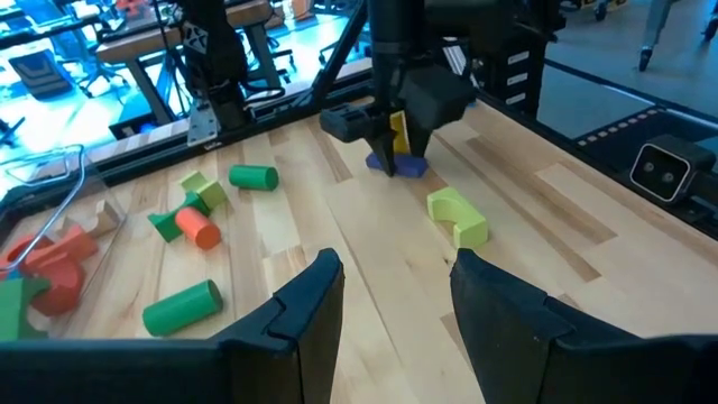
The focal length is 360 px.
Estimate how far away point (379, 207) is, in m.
0.409
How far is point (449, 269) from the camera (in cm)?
32.6
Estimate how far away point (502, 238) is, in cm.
33.9
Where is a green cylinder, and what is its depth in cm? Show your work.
Position in the image: (193, 304)
Endpoints: (175, 294), (189, 324)
Size in pixels = sqrt((189 - 175)**2 + (324 - 294)**2) = 33 px
Physical size ~ 3.0 cm
Depth = focal length * physical size / size in pixels = 360 * 3.0 / 33 = 32.7 cm
